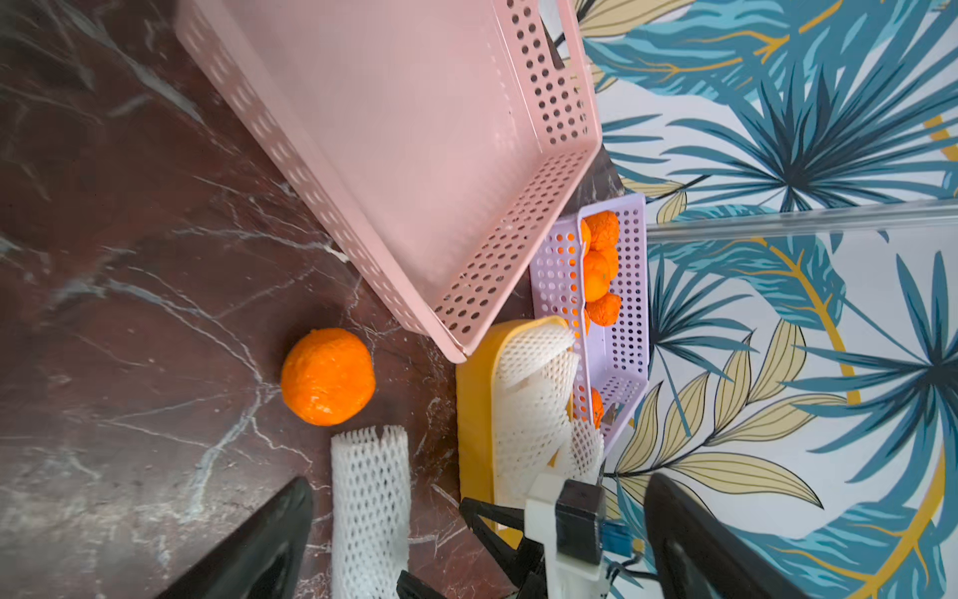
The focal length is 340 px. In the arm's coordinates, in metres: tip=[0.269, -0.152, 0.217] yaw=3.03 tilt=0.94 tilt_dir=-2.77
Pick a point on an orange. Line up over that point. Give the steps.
Orange: at (327, 381)
Spot straight below the gripper: (243, 363)
Gap right in the picture ≈ 0.036 m
Gap up in the picture ≈ -0.012 m
Picture right, in the arm's axes = (cos(yaw), sin(yaw)) = (cos(3.03), sin(3.03)) = (-0.994, 0.111)
Picture up, in the arm's axes = (-sin(yaw), cos(yaw)) = (-0.111, -0.994)
Move = gap right × picture right + gap up × picture up = 0.036 × (-0.994, 0.111) + (-0.012) × (-0.111, -0.994) = (-0.034, 0.016) m
Goal = tip + move = (0.269, -0.152) + (-0.034, 0.016) = (0.235, -0.136) m
Distance to move = √((-0.034)² + 0.016²) = 0.038 m
Lined up to begin with (within 0.02 m)? 0.038 ≥ 0.02, so no
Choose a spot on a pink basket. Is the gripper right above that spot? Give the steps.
Pink basket: at (414, 111)
Spot straight below the gripper: (243, 363)
Gap right in the picture ≈ 0.141 m
Gap up in the picture ≈ 0.193 m
Picture right, in the arm's axes = (cos(yaw), sin(yaw)) = (cos(3.03), sin(3.03)) = (-0.994, 0.111)
Picture up, in the arm's axes = (-sin(yaw), cos(yaw)) = (-0.111, -0.994)
Move = gap right × picture right + gap up × picture up = 0.141 × (-0.994, 0.111) + 0.193 × (-0.111, -0.994) = (-0.162, -0.176) m
Goal = tip + move = (0.269, -0.152) + (-0.162, -0.176) = (0.107, -0.328) m
Distance to move = √((-0.162)² + (-0.176)²) = 0.239 m
Lined up (within 0.02 m)? 0.239 ≥ 0.02, so no
